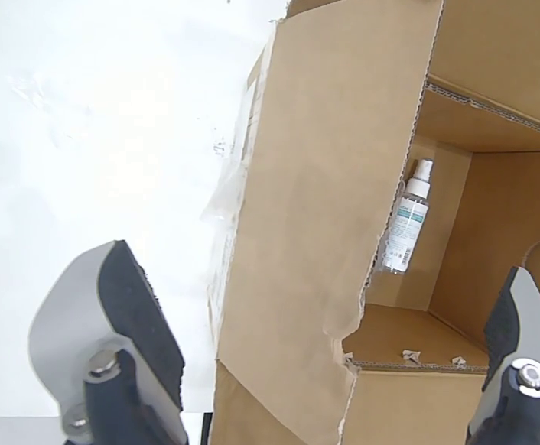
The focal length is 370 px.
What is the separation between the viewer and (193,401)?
0.44m

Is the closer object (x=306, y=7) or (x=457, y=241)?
(x=306, y=7)

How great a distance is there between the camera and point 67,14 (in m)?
0.35

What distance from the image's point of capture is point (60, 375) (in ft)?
0.28

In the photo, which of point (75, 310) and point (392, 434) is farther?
point (392, 434)

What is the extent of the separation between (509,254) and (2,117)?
522mm

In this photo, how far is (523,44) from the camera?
222mm

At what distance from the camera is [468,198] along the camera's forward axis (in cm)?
45.2

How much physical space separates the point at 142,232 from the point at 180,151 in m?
0.09

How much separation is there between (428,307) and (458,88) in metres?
0.32

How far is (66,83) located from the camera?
1.191 ft

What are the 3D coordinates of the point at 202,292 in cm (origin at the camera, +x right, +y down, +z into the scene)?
(-7.6, 7.9, 42.0)

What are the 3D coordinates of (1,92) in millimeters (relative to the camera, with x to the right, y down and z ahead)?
(-238, -115, 354)

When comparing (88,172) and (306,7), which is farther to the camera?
(88,172)

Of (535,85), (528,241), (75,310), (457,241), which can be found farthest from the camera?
(457,241)

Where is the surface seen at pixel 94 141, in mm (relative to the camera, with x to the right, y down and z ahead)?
(-166, -77, 375)

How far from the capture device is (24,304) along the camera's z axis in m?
0.39

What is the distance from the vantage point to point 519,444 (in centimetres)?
6.1

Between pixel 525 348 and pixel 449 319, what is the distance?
404mm

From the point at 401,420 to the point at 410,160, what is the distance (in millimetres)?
298

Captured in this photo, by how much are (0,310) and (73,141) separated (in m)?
0.18

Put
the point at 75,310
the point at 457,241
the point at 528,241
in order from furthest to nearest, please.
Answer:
1. the point at 457,241
2. the point at 528,241
3. the point at 75,310

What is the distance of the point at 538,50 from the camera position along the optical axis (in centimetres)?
22.3
